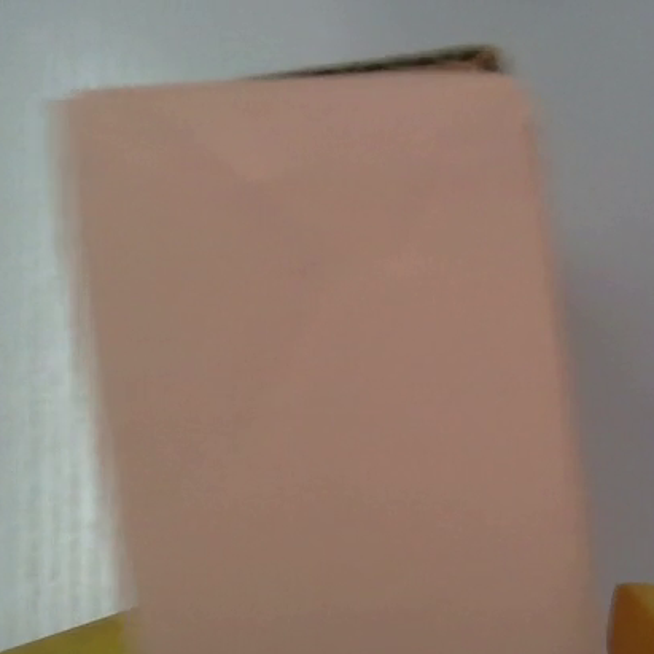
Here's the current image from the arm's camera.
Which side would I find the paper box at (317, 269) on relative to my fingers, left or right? Left.
